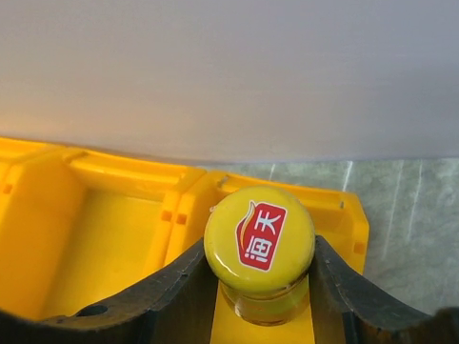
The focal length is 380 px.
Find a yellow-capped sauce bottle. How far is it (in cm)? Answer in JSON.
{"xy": [260, 236], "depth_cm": 11.0}
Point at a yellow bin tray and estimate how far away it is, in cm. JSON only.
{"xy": [69, 225], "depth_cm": 31.1}
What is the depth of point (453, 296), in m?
0.298
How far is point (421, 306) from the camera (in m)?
0.296
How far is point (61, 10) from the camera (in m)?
0.192
